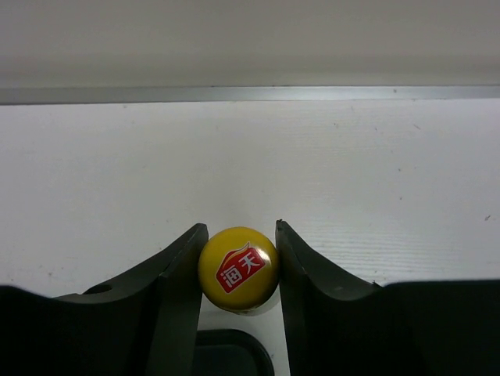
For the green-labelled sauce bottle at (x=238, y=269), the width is 3.1 cm.
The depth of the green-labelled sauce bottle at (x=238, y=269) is 11.6 cm.
